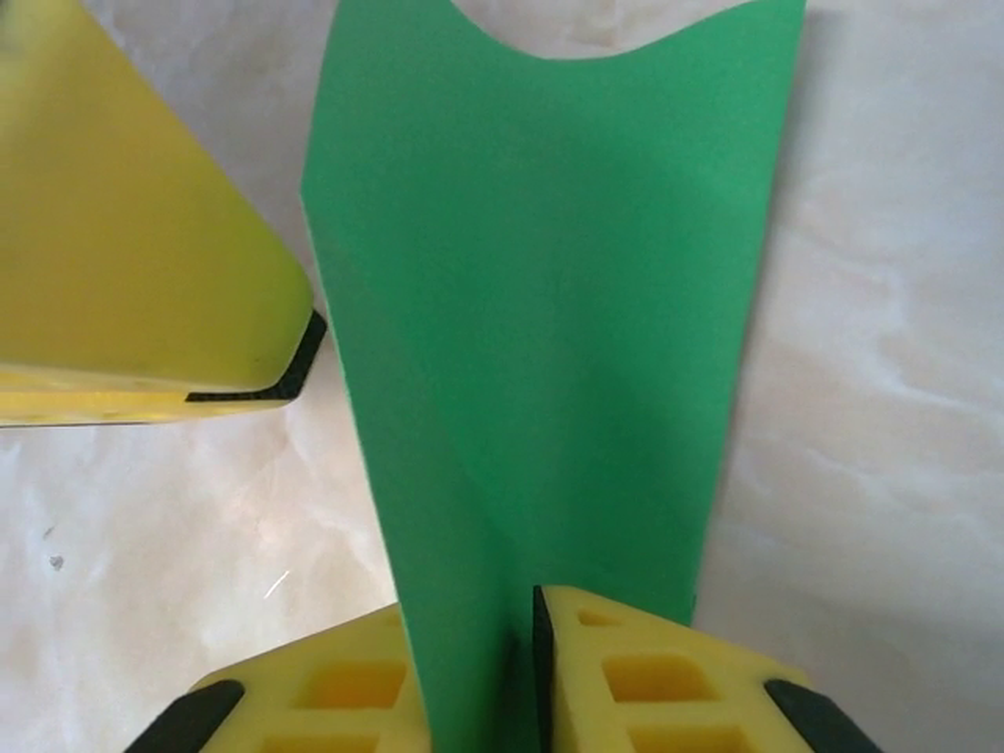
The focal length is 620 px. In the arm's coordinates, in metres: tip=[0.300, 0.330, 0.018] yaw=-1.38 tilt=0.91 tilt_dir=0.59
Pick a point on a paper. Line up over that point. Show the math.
Paper: at (534, 312)
Going straight down, the gripper lands at: (506, 616)
Offset right in the image ≈ 0.005 m
Offset up in the image ≈ 0.051 m
Image right, in the arm's axes = (cos(yaw), sin(yaw)) = (cos(-1.38), sin(-1.38)) = (0.190, -0.982)
Image up, in the arm's axes = (-sin(yaw), cos(yaw)) = (0.982, 0.190)
Move = offset right × image right + offset up × image up = 0.005 × (0.190, -0.982) + 0.051 × (0.982, 0.190) = (0.051, 0.005) m
Goal = tip + move = (0.300, 0.330) + (0.051, 0.005) = (0.351, 0.335) m
Distance to move = √(0.051² + 0.005²) = 0.051 m
Lined up already (within 0.02 m)? 0.051 ≥ 0.02, so no
